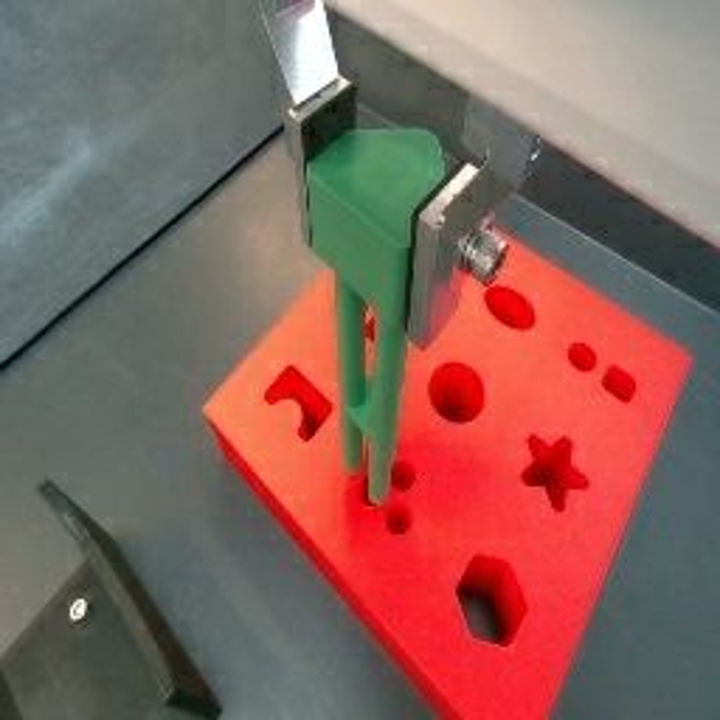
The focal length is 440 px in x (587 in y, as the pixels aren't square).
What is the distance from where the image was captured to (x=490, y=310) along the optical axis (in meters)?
0.33

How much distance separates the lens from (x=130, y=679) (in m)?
0.25

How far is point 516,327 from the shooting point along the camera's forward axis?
0.33 m

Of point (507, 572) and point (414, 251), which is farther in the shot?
point (507, 572)

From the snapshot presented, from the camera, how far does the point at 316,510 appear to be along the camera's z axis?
0.813 feet

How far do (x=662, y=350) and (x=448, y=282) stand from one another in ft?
0.81

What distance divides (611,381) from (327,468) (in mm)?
192

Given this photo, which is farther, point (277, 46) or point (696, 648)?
point (696, 648)

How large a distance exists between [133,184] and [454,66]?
41.2 cm

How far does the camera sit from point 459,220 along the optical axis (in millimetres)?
105

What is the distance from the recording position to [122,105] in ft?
1.36

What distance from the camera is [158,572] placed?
0.28m

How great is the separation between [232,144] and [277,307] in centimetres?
17.2

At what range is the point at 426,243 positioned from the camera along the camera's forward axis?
106mm

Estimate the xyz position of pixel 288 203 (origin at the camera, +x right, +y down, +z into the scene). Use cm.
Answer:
(-6.4, -11.7, 43.8)

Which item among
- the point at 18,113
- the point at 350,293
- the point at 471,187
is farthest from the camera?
the point at 18,113

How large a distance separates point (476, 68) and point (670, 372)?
27.5cm

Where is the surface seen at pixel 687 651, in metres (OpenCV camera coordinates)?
(0.195, 0.127, 0.253)

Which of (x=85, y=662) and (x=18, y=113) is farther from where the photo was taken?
(x=18, y=113)

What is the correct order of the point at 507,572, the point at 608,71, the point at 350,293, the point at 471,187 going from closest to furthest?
the point at 608,71
the point at 471,187
the point at 350,293
the point at 507,572

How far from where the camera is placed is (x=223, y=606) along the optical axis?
0.27 meters

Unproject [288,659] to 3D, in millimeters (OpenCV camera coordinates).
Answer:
(-38, 134, 259)

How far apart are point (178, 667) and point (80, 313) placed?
271 millimetres
